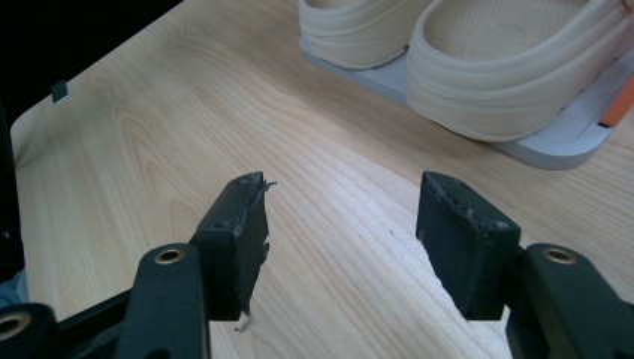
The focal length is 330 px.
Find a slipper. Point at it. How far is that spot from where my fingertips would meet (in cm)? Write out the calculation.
Where the fingertips would meet: at (342, 198), depth ≈ 11.2 cm
Slipper: at (559, 42), depth ≈ 14.4 cm
Ahead = object depth − fingertip depth = 14.4 − 11.2 = 3.2 cm
Right of the fingertips ≈ 10.0 cm
Down from the fingertips ≈ -6.7 cm
Distance = √(ahead² + right² + down²) = √(3.2² + 10.0² + (-6.7)²) = 12.5 cm
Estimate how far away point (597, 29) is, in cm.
15.0
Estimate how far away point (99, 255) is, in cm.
24.5
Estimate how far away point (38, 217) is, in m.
0.294
